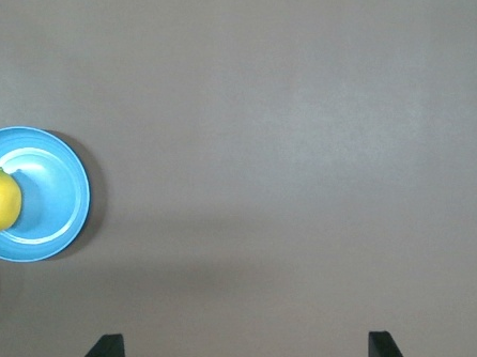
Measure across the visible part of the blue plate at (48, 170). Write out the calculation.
Real size: about 19.9 cm
Edge pixels: (20, 127), (20, 261)
Size in the image = 261 - 127 = 134 px
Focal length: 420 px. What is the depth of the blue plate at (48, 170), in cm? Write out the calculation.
Distance = focal length * real size / size in the image = 420 * 19.9 / 134 = 62.4 cm
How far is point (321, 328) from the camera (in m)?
0.642
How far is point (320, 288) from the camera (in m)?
0.638
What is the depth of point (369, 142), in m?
0.626
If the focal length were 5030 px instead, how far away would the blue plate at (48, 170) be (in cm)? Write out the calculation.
Distance = focal length * real size / size in the image = 5030 * 19.9 / 134 = 747.0 cm
